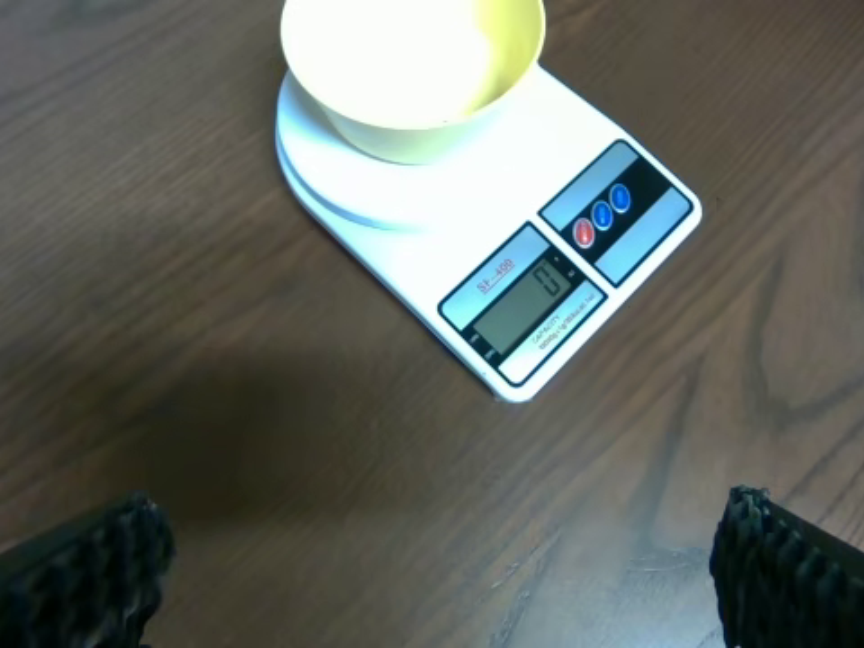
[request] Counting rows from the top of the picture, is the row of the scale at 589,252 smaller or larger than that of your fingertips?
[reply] The row number is smaller for the scale at 589,252.
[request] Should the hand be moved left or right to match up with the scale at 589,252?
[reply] Right for the scale at 589,252.
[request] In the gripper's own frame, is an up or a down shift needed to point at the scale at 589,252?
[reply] Go down.
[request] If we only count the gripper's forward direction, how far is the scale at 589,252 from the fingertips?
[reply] Roughly 0.209 meters.
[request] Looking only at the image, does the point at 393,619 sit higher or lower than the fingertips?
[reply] In the image, the point at 393,619 appears lower than the fingertips.
